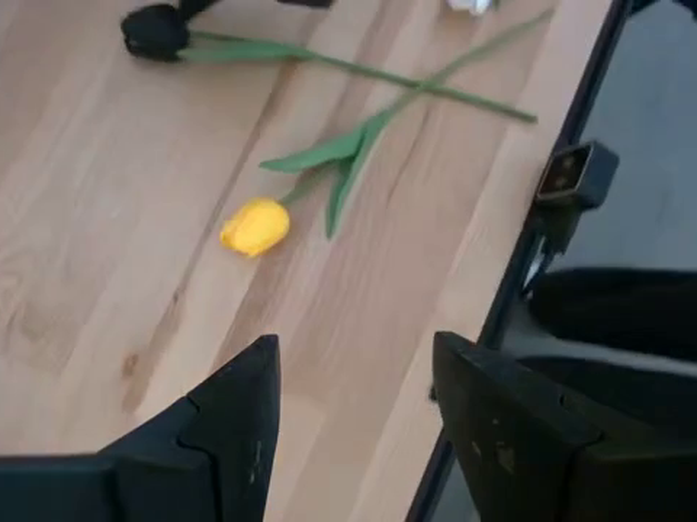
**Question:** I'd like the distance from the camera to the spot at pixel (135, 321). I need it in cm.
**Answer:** Roughly 32.5 cm.

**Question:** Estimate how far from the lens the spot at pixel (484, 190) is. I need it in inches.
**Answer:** Approximately 15.8 in.

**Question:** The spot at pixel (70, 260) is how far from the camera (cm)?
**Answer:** The camera is 31.7 cm from the spot at pixel (70, 260).

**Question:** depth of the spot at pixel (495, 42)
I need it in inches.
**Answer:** Roughly 16.3 in.

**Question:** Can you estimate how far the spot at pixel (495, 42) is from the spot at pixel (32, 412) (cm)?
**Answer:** My estimate is 46.4 cm.

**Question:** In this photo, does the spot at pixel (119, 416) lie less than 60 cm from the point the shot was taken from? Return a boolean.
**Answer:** True

